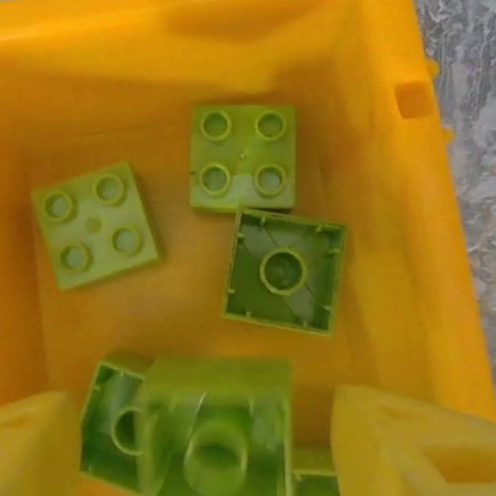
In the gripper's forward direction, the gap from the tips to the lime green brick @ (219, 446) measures 0.9 in.
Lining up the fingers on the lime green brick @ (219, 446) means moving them 0.1 in to the right and 1.3 in down.
